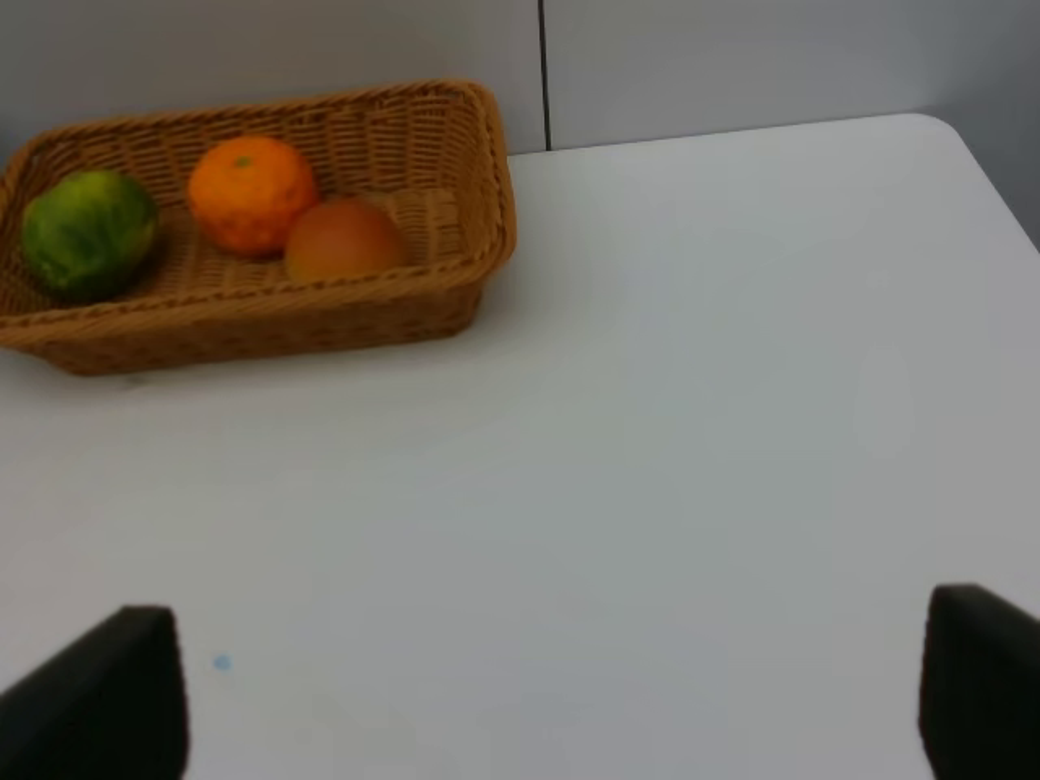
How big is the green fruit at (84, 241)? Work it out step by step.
Real size: about 7.5 cm
Edges: (35, 275), (149, 197)
Size in the image = sqrt((149 - 35)^2 + (275 - 197)^2) = 138 px
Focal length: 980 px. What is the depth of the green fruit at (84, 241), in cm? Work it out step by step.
Depth = focal length * real size / size in the image = 980 * 7.5 / 138 = 53.3 cm
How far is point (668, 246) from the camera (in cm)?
59.3
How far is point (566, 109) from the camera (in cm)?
64.3
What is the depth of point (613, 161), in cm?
65.9
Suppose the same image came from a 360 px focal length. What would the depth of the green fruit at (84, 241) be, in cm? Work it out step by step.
Depth = focal length * real size / size in the image = 360 * 7.5 / 138 = 19.6 cm
